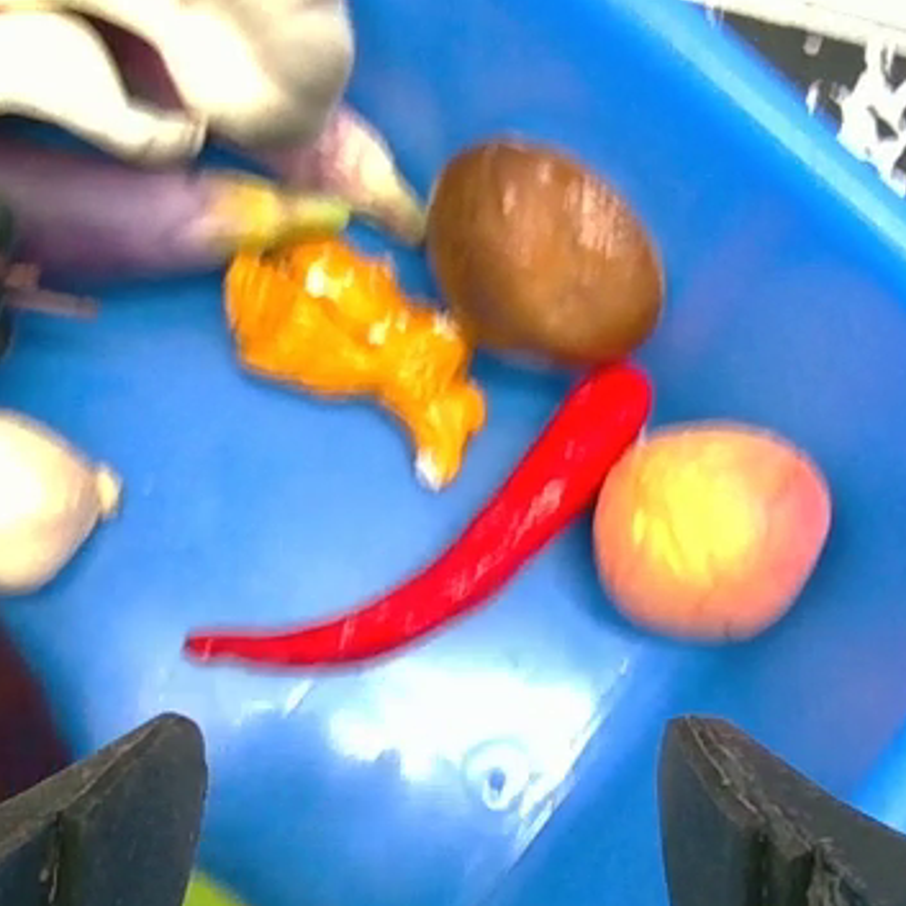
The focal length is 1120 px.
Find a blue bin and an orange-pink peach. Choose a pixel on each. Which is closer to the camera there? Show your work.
Blue bin: pixel (429, 794), depth: about 33.8 cm
Orange-pink peach: pixel (709, 512), depth: about 30.1 cm
Compare the depths: 30.1 < 33.8
Answer: orange-pink peach
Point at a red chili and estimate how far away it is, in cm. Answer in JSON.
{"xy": [553, 486], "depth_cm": 33.1}
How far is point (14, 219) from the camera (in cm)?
27.7
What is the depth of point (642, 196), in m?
0.29
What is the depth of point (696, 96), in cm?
25.4
